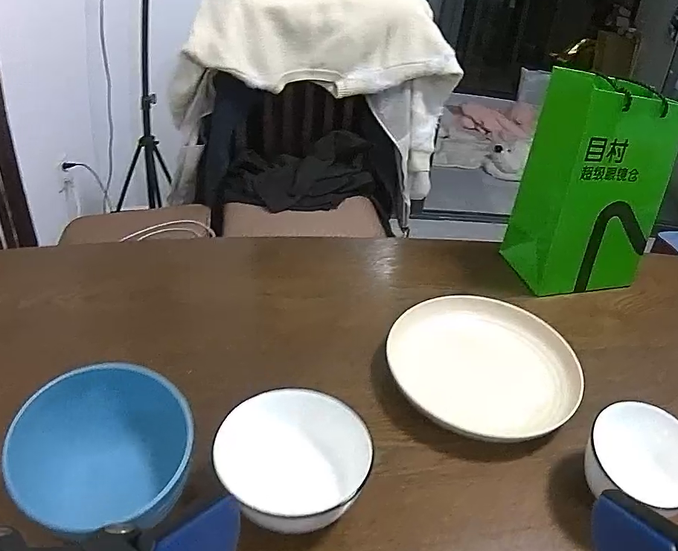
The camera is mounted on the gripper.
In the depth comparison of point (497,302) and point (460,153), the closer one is point (497,302).
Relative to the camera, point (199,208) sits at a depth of 1.33 metres.
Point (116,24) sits 1.46 metres from the camera.
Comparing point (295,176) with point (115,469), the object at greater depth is point (295,176).
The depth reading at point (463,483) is 0.43 metres.
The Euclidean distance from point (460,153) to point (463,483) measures 2.67 metres.
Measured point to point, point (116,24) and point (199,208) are 0.70 metres apart.
